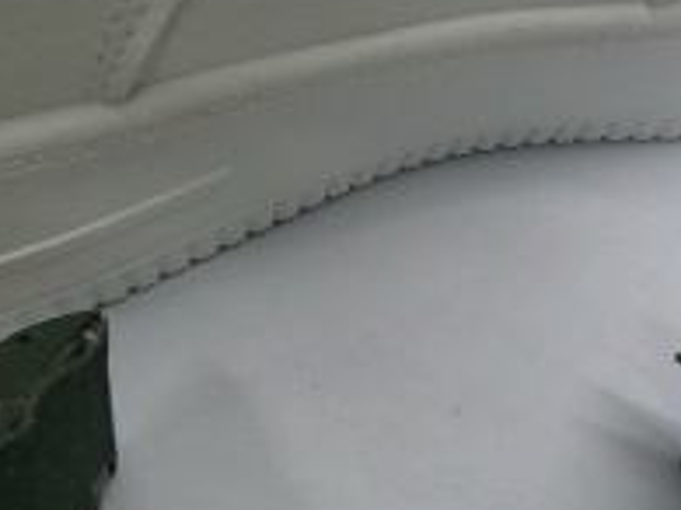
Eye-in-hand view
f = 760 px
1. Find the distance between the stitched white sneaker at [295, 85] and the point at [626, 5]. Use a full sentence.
As the crow flies, the stitched white sneaker at [295, 85] to the point at [626, 5] is 5.3 centimeters.
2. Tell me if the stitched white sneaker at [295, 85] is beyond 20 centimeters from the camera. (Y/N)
N
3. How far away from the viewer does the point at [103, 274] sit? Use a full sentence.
In this image, the depth of the point at [103, 274] is roughly 11.3 centimeters.
